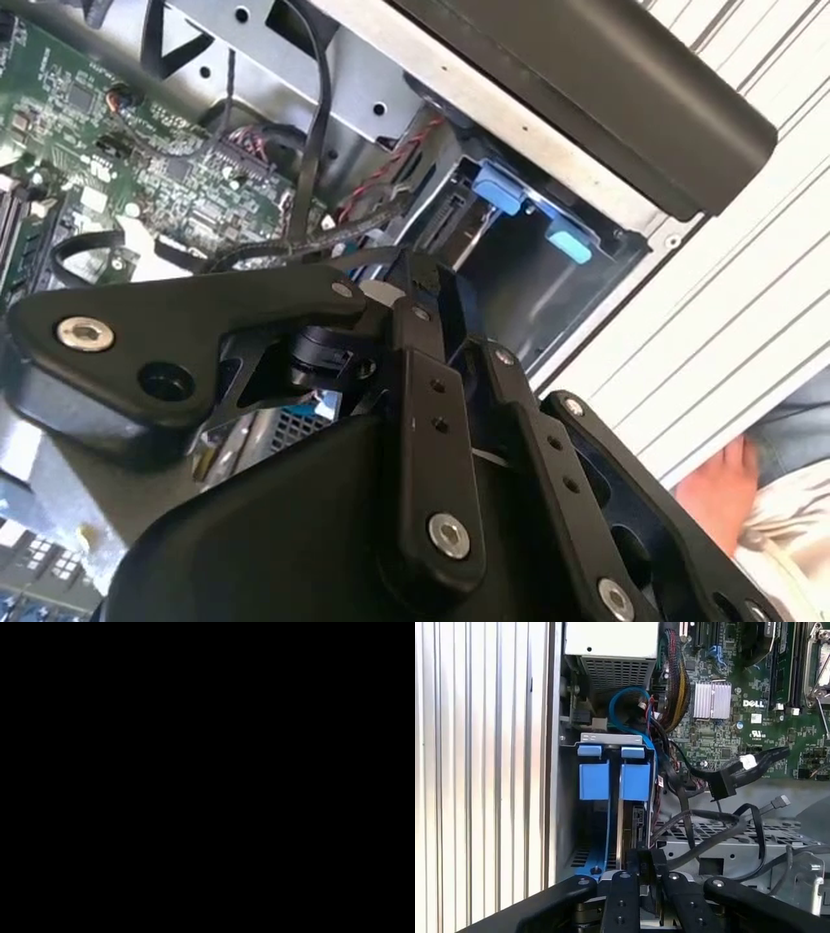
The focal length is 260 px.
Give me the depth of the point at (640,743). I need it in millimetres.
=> ~185 millimeters
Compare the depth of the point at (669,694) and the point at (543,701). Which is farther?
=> the point at (543,701)
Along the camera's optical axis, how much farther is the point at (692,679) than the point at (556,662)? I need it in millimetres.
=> ~145 millimeters
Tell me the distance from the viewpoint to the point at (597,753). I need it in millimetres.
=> ~181 millimeters
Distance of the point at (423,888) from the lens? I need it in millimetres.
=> ~351 millimeters
